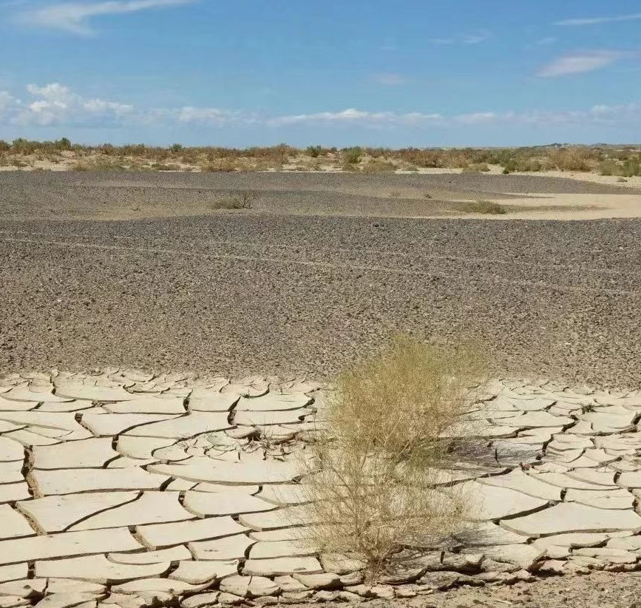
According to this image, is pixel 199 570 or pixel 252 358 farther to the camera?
pixel 252 358

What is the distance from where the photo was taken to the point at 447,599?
453 cm

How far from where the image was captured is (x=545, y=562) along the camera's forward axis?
16.3 feet

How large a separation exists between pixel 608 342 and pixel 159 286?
498 centimetres

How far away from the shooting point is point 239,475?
6.04m

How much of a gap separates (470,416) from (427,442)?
0.83 metres

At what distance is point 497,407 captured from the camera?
24.6 ft

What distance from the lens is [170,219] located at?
1867cm

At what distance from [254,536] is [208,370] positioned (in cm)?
333

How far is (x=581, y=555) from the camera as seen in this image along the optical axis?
506 cm

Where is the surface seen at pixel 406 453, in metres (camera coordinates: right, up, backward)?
(0.51, -0.89, -6.18)

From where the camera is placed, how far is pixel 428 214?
23.3 meters

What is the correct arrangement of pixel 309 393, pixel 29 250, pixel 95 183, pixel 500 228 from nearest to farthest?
1. pixel 309 393
2. pixel 29 250
3. pixel 500 228
4. pixel 95 183

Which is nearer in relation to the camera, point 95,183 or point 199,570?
point 199,570

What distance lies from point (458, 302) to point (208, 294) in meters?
2.71

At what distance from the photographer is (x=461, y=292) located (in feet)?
38.0

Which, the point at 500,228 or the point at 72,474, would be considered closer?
the point at 72,474

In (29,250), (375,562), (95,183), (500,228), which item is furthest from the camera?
(95,183)

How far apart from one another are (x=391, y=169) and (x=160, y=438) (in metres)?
38.4

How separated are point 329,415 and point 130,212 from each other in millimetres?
16073

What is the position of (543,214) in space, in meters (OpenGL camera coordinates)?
(5.13, 2.07, -23.97)

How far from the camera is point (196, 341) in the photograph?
367 inches

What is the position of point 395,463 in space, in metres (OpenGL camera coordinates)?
(0.42, -0.90, -5.81)
